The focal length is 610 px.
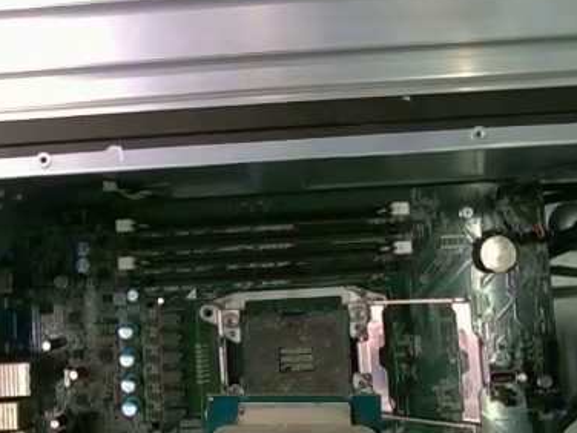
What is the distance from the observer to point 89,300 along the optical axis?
0.332 meters

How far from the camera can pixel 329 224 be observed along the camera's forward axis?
0.338 meters

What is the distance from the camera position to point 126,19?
0.369 m

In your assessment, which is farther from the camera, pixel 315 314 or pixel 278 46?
pixel 278 46

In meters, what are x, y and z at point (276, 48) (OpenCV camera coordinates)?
(-0.007, -0.101, 0.370)

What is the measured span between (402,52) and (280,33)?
0.245ft

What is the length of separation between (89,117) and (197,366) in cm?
18.0

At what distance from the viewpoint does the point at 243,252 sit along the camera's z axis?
0.336 metres

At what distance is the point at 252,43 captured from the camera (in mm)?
370

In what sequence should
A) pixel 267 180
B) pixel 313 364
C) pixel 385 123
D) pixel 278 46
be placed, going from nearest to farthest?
pixel 385 123 → pixel 267 180 → pixel 313 364 → pixel 278 46

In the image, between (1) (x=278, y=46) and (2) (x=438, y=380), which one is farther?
(1) (x=278, y=46)

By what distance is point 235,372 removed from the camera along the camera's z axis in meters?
0.329

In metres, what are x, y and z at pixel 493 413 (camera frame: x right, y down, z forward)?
(0.111, 0.107, 0.333)

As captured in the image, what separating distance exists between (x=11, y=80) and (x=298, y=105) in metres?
0.245

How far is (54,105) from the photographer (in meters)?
0.362

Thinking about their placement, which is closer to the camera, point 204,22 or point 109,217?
point 109,217

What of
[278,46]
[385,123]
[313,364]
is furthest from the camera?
[278,46]

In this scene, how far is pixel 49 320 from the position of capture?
330mm

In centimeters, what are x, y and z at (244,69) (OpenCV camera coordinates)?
(-2.7, -8.8, 36.8)

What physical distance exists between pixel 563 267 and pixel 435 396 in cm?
10.6

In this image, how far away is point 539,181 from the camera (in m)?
0.346

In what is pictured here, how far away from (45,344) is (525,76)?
31.6 cm

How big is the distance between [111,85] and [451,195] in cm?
21.0
